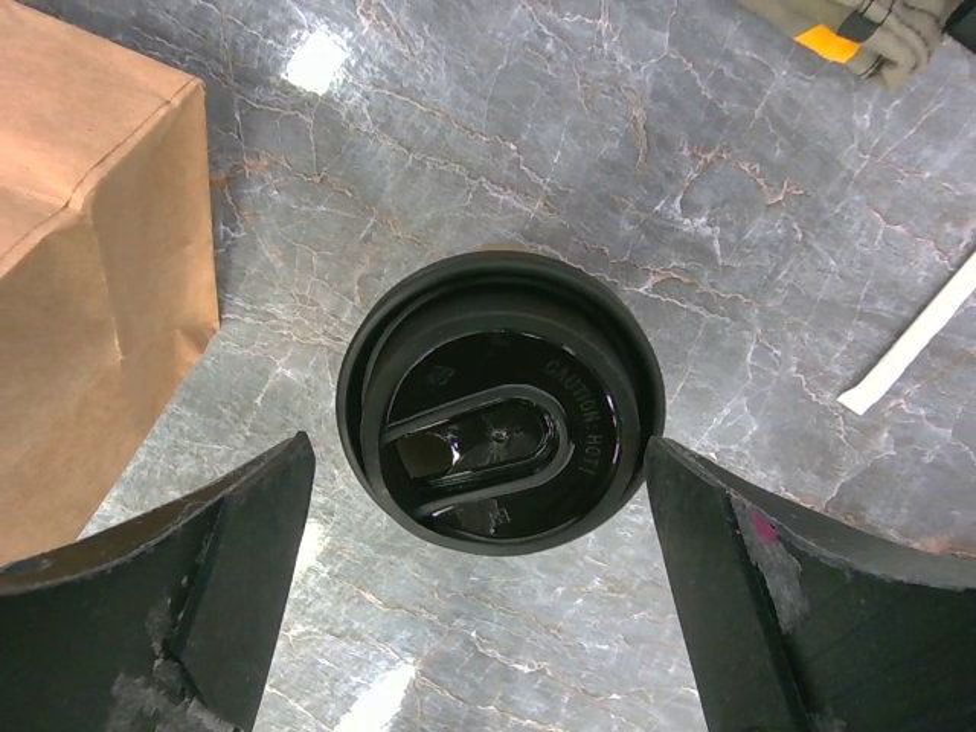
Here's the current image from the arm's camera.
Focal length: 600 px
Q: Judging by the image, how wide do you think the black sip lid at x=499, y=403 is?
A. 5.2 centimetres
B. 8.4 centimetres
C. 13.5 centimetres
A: B
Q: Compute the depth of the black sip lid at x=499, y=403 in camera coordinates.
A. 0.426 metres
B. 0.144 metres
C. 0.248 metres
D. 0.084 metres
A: B
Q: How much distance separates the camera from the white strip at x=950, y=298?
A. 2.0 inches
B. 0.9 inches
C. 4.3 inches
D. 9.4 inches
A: D
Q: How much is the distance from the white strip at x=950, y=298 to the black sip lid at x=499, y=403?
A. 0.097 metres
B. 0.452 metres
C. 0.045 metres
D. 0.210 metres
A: D
